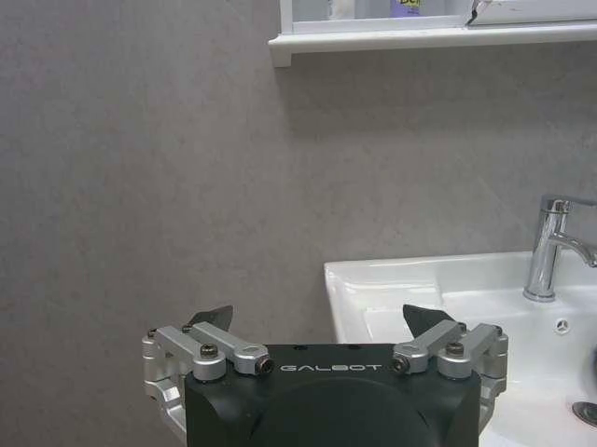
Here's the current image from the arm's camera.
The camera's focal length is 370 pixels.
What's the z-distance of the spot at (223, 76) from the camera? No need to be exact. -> Its depth is about 65 centimetres.
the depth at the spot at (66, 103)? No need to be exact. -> Around 65 centimetres.
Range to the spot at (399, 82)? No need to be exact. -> Maybe 65 centimetres.
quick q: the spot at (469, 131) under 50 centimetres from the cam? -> No.
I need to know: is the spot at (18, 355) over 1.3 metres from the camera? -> No.
